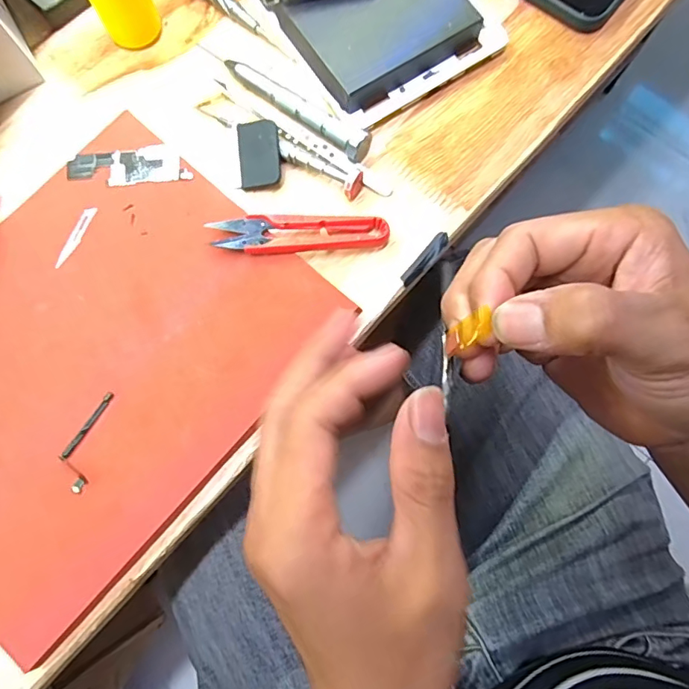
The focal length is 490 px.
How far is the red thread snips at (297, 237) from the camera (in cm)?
28.8
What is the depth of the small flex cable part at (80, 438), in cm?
26.3
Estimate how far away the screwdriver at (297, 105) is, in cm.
30.6
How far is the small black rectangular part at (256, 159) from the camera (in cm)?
30.0
